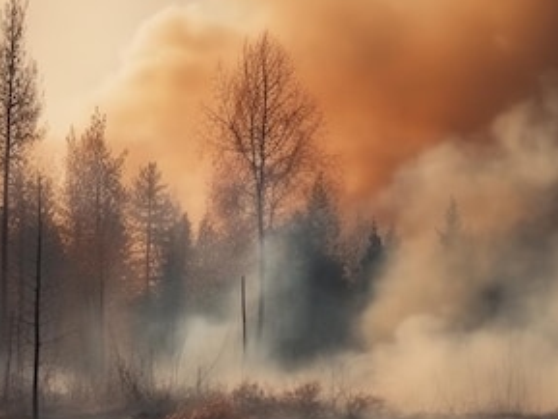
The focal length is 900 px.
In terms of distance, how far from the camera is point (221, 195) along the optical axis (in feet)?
127

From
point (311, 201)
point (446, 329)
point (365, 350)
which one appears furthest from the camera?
point (311, 201)

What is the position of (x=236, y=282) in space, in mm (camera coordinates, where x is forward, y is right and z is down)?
(47786, -2206, 3895)

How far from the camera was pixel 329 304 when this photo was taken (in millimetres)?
45255

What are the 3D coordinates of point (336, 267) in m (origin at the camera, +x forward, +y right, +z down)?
(48.06, 3.12, 3.11)

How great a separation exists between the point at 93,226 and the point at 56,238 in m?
3.63

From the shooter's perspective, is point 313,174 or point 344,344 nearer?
point 313,174

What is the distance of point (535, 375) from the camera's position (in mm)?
23533

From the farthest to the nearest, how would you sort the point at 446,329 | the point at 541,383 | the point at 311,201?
the point at 311,201 > the point at 446,329 > the point at 541,383

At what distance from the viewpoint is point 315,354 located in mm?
36890

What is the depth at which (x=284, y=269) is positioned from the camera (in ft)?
149

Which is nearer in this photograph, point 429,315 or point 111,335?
point 429,315

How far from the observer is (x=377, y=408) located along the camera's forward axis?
22.0 meters

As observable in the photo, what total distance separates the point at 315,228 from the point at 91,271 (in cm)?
1286

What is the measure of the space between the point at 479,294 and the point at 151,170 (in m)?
28.1

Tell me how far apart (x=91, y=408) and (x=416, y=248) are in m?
19.4

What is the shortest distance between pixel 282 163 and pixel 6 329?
2233 cm

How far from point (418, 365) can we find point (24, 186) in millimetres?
26558

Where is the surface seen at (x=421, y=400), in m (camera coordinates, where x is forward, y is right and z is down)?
(23.75, 3.85, 5.16)

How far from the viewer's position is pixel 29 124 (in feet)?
109

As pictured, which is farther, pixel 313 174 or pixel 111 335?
pixel 111 335

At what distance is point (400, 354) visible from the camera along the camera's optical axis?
2878cm

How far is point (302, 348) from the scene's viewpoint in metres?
38.3
